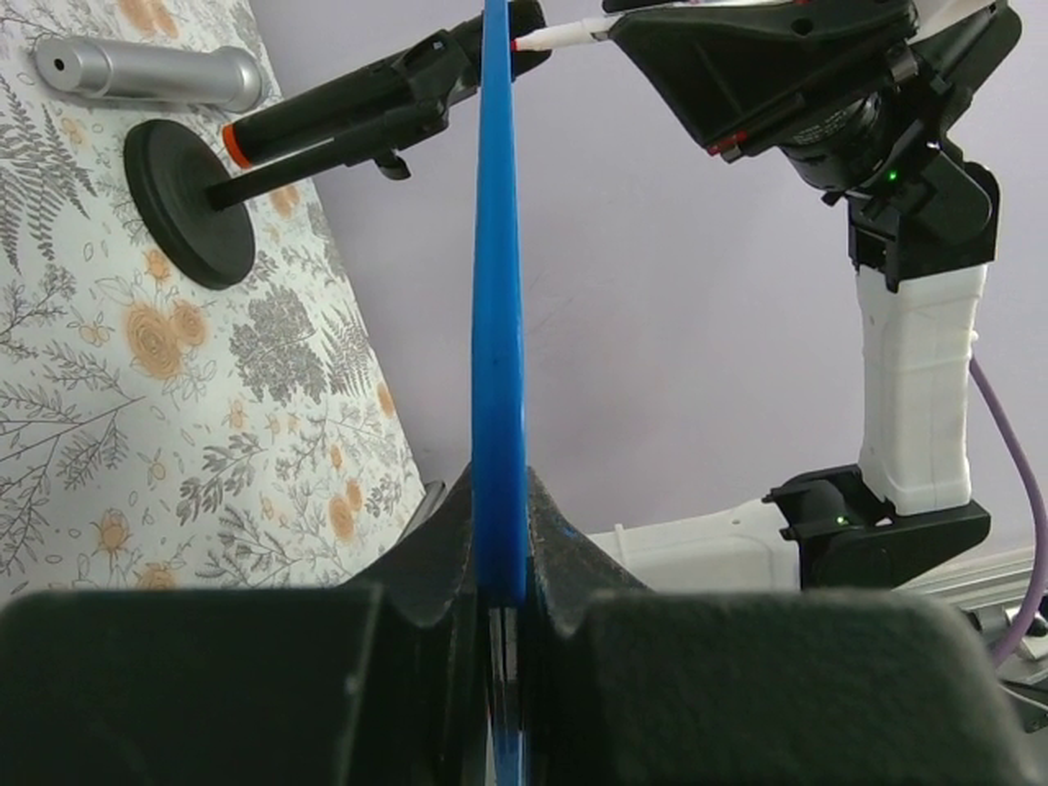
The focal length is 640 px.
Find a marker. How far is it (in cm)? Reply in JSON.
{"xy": [587, 31], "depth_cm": 27.2}
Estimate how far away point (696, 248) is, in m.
0.740
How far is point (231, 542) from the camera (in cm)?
38.0
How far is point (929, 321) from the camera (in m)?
0.396
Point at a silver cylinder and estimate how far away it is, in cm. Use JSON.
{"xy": [85, 66], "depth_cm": 33.7}
